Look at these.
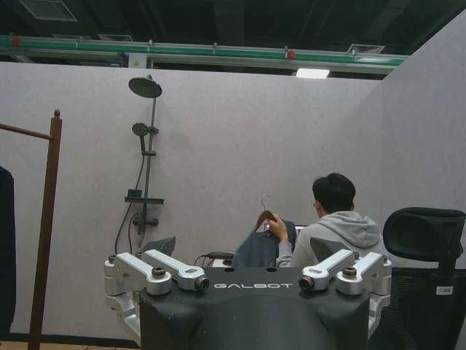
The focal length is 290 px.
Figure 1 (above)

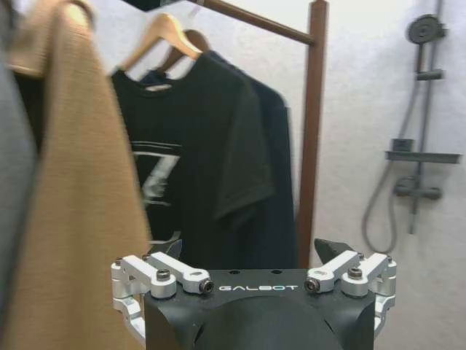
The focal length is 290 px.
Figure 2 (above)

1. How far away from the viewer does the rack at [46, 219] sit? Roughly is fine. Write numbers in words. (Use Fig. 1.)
one hundred thirty-six centimetres
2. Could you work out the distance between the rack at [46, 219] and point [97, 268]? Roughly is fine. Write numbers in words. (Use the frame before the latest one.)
ninety-two centimetres
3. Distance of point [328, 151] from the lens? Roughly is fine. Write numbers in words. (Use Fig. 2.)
one hundred fifty-four centimetres
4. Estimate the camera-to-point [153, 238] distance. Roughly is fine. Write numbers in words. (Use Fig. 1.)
two hundred fourteen centimetres
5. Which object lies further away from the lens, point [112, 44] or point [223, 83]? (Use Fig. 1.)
point [112, 44]
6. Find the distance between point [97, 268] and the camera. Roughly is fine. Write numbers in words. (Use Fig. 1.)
two hundred thirteen centimetres
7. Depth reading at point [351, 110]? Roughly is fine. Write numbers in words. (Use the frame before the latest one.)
two hundred twenty-two centimetres
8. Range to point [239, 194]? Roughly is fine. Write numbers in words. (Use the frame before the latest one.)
two hundred seventeen centimetres
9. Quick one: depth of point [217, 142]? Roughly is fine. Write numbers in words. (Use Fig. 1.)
two hundred twenty-one centimetres
